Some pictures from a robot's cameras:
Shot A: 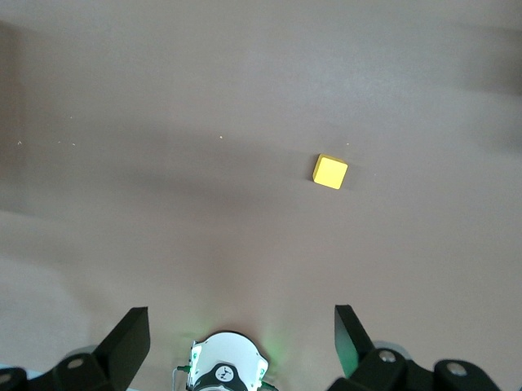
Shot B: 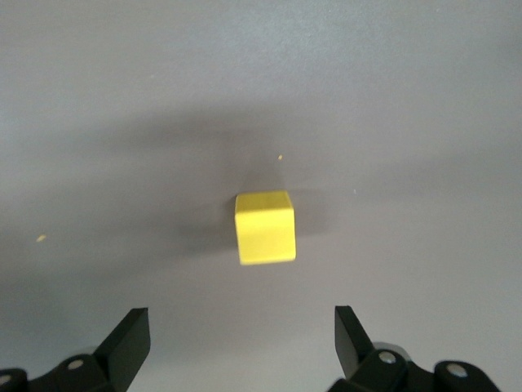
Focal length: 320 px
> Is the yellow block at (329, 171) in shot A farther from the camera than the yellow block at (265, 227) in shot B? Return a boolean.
True
